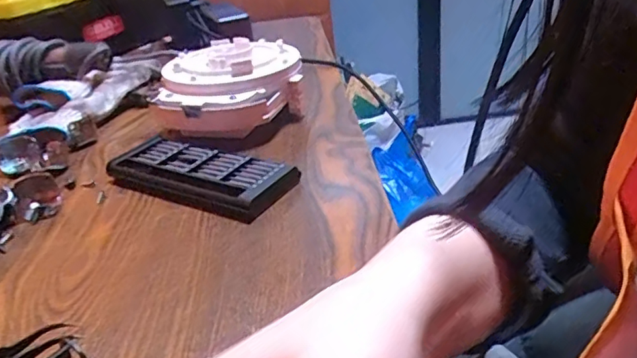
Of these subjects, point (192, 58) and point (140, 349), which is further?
point (192, 58)

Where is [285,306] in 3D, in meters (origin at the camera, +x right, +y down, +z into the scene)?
(-0.018, 0.072, 0.299)

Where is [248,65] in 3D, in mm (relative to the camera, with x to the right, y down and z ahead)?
(-65, -105, 488)

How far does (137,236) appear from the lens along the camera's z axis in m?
0.37

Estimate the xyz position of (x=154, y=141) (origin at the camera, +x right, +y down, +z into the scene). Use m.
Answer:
(-0.147, -0.034, 0.476)

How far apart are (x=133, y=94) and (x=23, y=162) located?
0.15 metres

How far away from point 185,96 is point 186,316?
241 millimetres

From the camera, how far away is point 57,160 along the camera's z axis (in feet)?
1.58

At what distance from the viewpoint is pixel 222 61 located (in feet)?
1.64

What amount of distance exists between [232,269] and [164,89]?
9.51 inches

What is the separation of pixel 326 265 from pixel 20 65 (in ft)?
1.45

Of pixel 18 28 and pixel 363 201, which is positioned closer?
pixel 363 201

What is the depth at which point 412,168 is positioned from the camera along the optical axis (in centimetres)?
133.5

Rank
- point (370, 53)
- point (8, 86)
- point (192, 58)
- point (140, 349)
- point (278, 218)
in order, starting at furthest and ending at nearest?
1. point (370, 53)
2. point (8, 86)
3. point (192, 58)
4. point (278, 218)
5. point (140, 349)

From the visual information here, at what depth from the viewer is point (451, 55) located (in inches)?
79.15

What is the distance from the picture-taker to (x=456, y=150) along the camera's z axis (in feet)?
6.46

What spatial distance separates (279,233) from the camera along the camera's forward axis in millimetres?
362

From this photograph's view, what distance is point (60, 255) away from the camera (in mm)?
361

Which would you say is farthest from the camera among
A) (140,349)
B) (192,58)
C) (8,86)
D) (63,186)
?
(8,86)

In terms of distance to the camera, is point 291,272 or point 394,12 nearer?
point 291,272

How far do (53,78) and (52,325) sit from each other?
1.319ft

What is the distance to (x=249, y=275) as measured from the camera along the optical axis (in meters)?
0.33

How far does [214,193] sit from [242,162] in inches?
1.74
